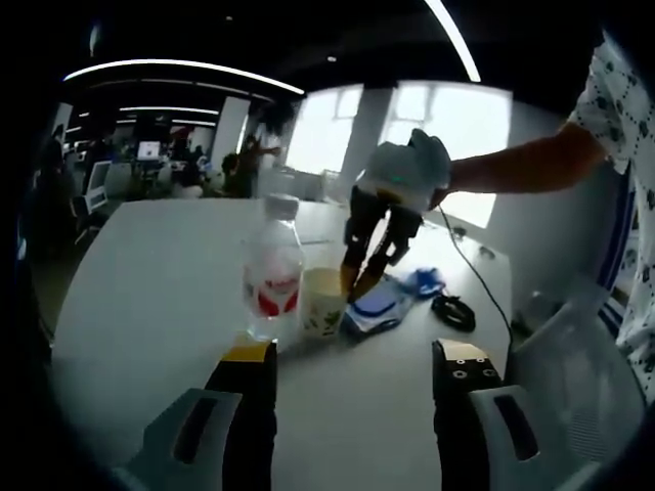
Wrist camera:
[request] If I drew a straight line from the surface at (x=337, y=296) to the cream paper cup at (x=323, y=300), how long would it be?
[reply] It comes to 0.6 in.
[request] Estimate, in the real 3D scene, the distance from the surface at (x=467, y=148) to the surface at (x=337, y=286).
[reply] approx 103.5 in
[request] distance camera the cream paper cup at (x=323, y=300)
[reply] 9.4 in or so.
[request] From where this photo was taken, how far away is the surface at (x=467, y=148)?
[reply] That's 82.1 in.
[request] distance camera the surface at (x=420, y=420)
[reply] 6.9 in from the camera.
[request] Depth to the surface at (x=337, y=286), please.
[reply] Looks like 10.0 in.
